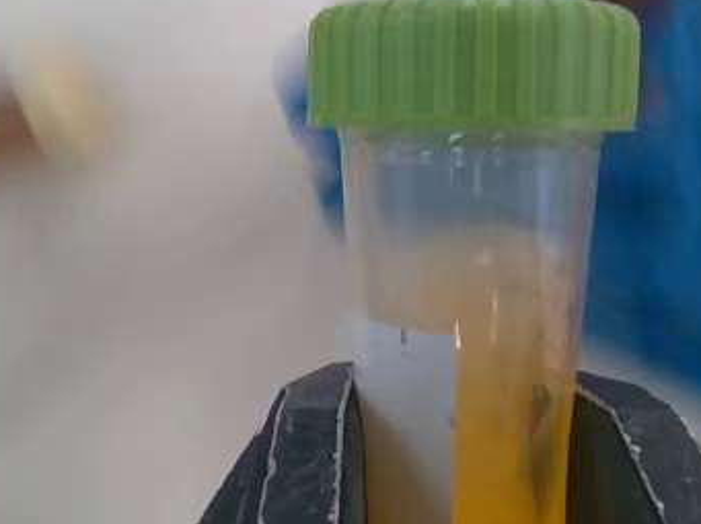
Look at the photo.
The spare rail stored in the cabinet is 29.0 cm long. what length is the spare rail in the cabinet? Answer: 29.0 cm
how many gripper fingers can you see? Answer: Two
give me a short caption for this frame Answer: Green-capped clear tube up close
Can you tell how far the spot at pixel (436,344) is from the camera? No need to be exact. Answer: Estimated at 8 cm.
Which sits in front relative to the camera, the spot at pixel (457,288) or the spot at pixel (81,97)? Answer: It looks like the spot at pixel (457,288) is nearer.
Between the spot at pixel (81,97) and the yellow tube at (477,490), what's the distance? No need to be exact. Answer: Somewhere around 27 cm.
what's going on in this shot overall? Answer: A clear plastic tube with a ribbed green cap is held upright between dark gripper fingers. It has a white patch on the side and looks yellow-orange lower down. The background is a blurry pale surface, with something blue on the right and a brown and yellowish blur at the left.
